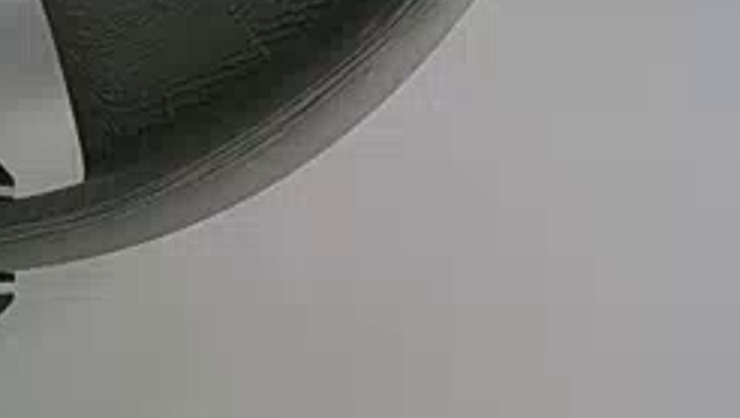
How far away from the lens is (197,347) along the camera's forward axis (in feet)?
1.078

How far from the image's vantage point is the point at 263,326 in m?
0.336

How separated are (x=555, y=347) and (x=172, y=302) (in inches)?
8.04

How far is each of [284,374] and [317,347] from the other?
2.2 cm

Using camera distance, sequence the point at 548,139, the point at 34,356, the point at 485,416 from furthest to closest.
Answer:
1. the point at 548,139
2. the point at 485,416
3. the point at 34,356

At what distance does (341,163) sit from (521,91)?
0.363 feet

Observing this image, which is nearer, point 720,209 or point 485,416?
point 485,416

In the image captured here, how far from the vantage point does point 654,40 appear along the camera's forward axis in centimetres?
40.2

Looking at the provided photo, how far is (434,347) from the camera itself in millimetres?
349

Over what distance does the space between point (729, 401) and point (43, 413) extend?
1.184 feet

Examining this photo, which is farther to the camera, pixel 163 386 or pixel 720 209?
pixel 720 209

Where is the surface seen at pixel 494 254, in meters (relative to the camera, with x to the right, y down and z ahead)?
(0.066, 0.025, 0.364)

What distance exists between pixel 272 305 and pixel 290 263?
0.96 inches

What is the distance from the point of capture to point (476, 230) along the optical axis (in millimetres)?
365

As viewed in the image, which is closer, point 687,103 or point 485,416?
point 485,416

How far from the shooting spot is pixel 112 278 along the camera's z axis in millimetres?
328

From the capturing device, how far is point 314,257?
1.142ft

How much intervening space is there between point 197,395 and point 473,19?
0.260m

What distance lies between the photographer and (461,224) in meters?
0.364

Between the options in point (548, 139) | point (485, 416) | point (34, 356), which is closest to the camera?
point (34, 356)

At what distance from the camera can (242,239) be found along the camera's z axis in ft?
1.127

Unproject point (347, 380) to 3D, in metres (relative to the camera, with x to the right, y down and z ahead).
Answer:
(-0.012, 0.090, 0.338)

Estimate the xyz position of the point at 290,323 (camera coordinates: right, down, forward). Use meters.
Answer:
(-0.043, 0.060, 0.339)
